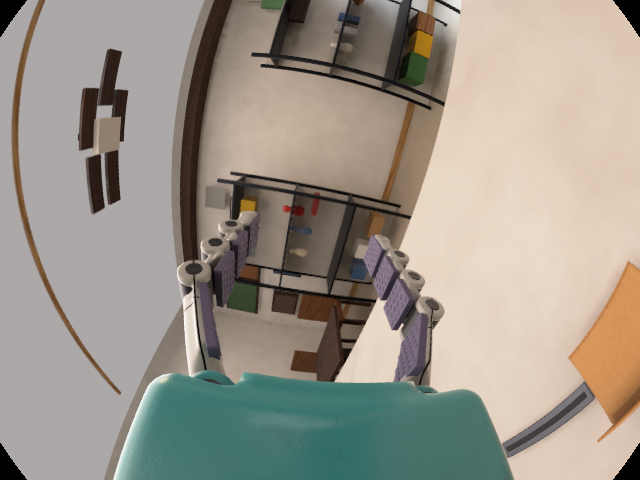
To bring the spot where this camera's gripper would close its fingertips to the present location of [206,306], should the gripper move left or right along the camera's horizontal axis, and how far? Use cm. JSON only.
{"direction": "left", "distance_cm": 3.5}

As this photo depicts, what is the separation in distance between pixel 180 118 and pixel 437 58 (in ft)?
11.21

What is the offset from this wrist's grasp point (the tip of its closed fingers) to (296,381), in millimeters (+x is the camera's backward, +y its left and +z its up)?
(105, 2, -28)

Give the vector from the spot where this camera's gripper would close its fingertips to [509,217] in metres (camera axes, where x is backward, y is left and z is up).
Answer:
(-0.283, -0.479, 0.061)

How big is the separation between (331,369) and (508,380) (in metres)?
1.99

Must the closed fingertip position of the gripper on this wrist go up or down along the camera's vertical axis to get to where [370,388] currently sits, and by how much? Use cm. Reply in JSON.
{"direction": "down", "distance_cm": 3.1}

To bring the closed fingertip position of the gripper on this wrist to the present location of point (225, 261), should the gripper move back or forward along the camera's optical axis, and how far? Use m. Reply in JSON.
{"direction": "back", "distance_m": 0.055}

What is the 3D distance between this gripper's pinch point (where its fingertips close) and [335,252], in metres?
2.68

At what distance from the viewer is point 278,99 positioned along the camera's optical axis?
2.49 meters

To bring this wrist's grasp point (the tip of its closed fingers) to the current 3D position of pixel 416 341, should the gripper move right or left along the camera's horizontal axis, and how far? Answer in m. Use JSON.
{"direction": "right", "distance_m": 0.041}

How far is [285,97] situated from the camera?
248.4cm

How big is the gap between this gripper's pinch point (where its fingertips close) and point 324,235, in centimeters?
269.5

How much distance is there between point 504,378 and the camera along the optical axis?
33.1 cm

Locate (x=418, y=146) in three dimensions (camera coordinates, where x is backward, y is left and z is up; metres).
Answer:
(-2.386, -1.171, 1.112)

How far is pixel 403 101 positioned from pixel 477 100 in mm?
2479

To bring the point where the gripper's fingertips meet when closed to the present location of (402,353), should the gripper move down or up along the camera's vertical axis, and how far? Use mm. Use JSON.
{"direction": "down", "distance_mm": 45}

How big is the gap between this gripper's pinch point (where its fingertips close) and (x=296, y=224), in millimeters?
2636

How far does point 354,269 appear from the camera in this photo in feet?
9.00

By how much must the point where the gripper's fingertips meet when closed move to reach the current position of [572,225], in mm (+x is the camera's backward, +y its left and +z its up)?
(-97, -497, 33)

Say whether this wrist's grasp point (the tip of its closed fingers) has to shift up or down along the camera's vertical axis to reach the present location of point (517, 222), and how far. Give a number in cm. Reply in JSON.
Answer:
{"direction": "up", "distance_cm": 4.7}
